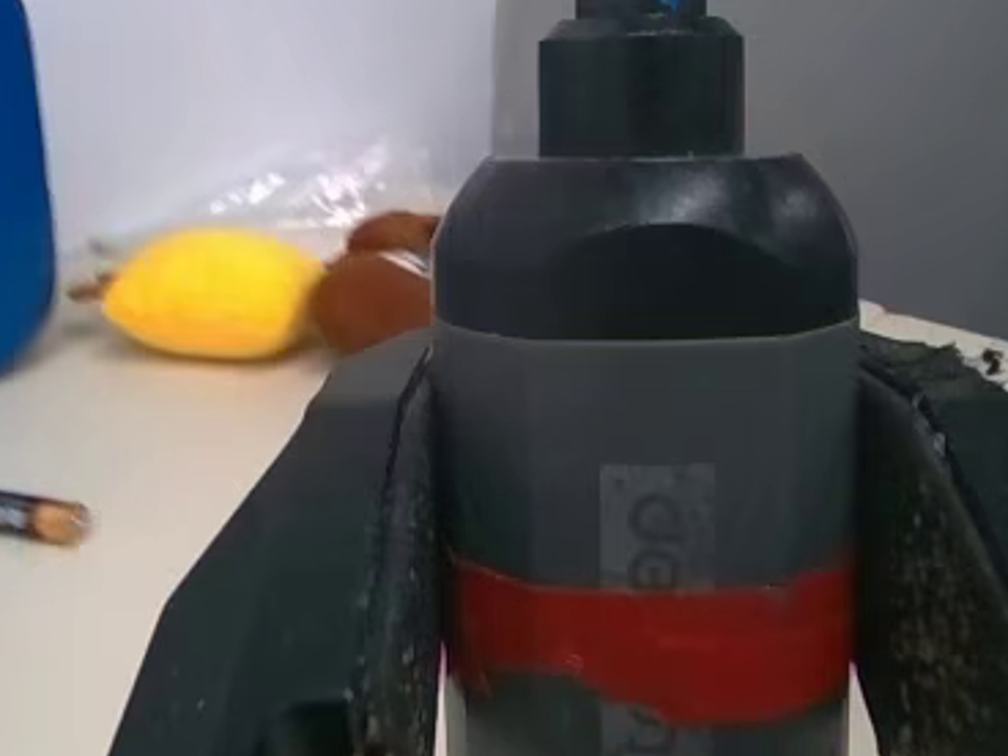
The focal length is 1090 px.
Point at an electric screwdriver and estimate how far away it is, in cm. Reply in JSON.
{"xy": [645, 343], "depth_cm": 7.5}
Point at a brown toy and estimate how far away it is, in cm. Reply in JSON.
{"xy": [371, 294], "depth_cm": 50.1}
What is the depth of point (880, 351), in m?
0.09
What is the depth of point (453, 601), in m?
0.09
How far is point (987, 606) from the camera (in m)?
0.06
